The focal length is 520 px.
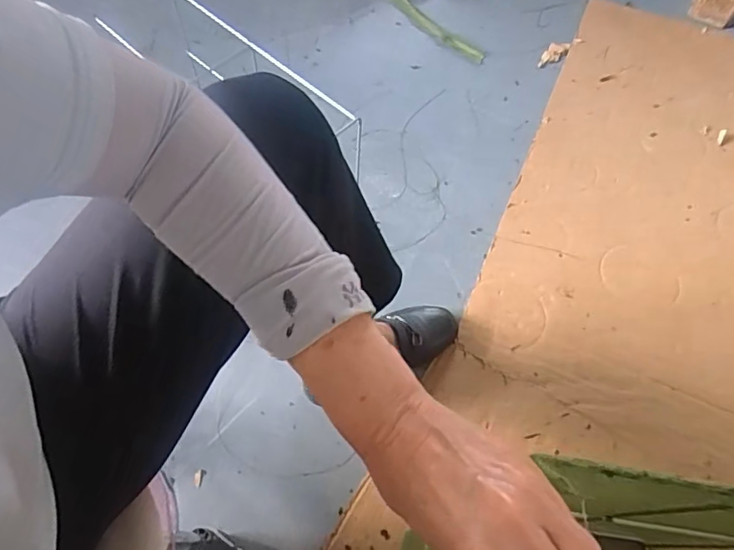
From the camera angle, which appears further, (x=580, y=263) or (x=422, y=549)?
(x=580, y=263)

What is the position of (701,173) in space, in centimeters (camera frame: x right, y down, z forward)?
(60.3, -18.5, 95.7)

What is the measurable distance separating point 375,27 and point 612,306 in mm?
758

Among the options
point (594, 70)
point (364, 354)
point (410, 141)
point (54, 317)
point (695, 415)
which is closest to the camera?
point (364, 354)

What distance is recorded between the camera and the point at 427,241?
2.878 feet

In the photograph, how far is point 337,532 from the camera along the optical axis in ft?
2.189

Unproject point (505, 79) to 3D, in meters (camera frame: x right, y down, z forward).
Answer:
(0.288, -0.407, 1.068)

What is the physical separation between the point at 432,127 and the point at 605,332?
1.560 feet

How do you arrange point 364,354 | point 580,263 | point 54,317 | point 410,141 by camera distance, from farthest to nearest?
1. point 410,141
2. point 580,263
3. point 54,317
4. point 364,354

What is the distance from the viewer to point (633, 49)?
3.618 feet

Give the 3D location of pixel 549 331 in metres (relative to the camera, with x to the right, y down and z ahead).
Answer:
(0.275, 0.083, 0.805)

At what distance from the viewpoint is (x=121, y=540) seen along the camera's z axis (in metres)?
0.479

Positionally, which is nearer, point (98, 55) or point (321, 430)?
point (98, 55)

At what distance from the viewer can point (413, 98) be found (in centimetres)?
103.3

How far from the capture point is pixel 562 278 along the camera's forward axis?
2.800 feet

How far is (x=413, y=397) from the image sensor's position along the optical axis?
0.978ft

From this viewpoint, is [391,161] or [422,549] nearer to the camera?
[422,549]

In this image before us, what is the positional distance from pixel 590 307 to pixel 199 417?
1.991 feet

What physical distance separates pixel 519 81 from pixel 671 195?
369 mm

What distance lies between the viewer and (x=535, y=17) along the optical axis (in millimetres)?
1180

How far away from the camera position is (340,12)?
113.1 cm

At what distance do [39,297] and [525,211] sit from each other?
756 mm

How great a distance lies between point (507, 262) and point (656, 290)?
0.766ft
